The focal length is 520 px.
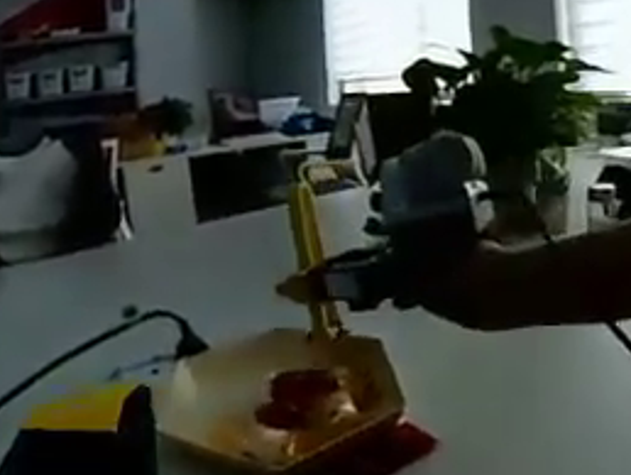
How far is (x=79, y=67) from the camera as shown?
4.297 metres

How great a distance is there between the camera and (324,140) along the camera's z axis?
10.545ft

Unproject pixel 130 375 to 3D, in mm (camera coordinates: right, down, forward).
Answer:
(-202, 149, 514)

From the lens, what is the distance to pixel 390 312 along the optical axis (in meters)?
0.606

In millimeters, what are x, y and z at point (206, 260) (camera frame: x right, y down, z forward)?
(-191, 43, 886)

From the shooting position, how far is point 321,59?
422.2 centimetres

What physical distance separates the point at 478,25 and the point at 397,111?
6.560ft

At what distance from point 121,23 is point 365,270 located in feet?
16.157

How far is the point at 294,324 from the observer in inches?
23.82

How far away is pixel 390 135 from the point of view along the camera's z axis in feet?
3.611

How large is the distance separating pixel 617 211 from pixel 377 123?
1.890 feet

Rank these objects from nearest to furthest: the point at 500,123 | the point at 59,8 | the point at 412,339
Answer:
1. the point at 412,339
2. the point at 500,123
3. the point at 59,8

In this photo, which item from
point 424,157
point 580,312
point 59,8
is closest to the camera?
point 580,312

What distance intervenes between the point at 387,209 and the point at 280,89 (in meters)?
4.754

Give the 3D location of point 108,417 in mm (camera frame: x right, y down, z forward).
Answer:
(-48, 41, 104)

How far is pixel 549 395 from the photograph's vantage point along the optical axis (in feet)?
1.280

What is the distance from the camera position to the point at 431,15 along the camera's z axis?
120.81 inches

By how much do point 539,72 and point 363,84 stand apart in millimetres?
3128

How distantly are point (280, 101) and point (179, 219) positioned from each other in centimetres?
122.7

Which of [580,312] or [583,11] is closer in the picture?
[580,312]

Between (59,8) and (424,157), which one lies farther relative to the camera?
(59,8)

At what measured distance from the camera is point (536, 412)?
372mm

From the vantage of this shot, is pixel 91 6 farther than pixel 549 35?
Yes
